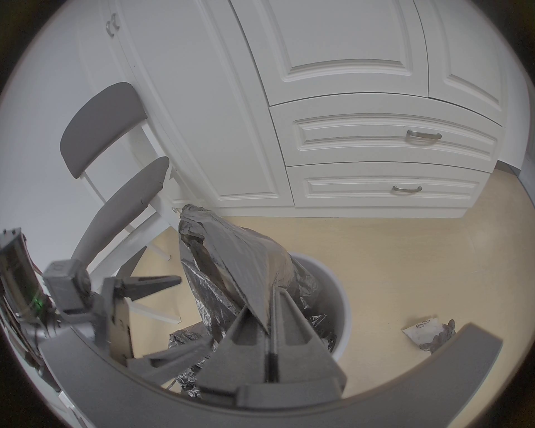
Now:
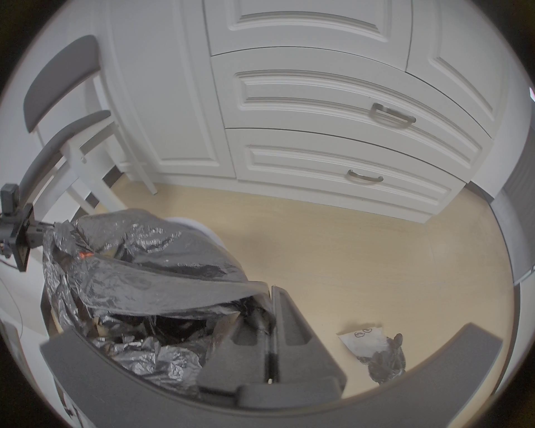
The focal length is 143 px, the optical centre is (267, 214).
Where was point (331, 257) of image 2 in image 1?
[387, 263]
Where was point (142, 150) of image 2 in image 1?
[200, 188]
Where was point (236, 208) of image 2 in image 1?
[297, 232]
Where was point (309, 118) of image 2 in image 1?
[357, 151]
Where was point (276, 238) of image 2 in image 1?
[338, 254]
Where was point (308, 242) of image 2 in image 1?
[366, 253]
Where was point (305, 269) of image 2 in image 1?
[367, 277]
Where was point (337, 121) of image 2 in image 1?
[379, 150]
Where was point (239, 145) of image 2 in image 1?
[298, 179]
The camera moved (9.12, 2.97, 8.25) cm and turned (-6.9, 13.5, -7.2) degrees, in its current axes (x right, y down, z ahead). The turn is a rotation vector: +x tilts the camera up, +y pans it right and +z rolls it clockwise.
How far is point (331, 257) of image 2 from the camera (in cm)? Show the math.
In image 1: (387, 263)
Lens distortion: too large to triangulate
Depth by eye ≈ 39.6 cm
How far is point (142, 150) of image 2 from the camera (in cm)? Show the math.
In image 1: (200, 188)
Lens distortion: too large to triangulate
Depth by eye ≈ 45.1 cm
